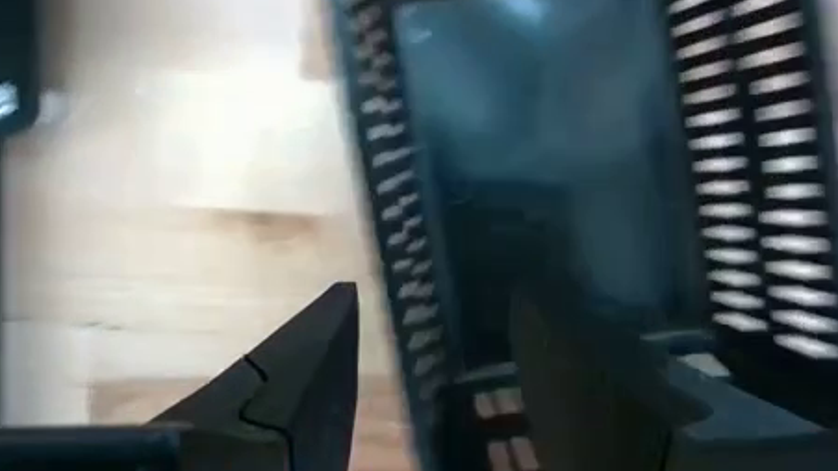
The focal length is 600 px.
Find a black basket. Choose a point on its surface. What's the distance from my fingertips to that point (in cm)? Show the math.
Where the fingertips would meet: at (434, 309), depth ≈ 11.0 cm
Black basket: at (577, 2), depth ≈ 18.8 cm
Ahead = object depth − fingertip depth = 18.8 − 11.0 = 7.8 cm
Right of the fingertips ≈ 5.2 cm
Down from the fingertips ≈ -8.3 cm
Total distance = √(ahead² + right² + down²) = √(7.8² + 5.2² + (-8.3)²) = 12.5 cm
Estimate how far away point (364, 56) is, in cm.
15.7
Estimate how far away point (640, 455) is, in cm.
6.3
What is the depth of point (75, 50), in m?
0.197
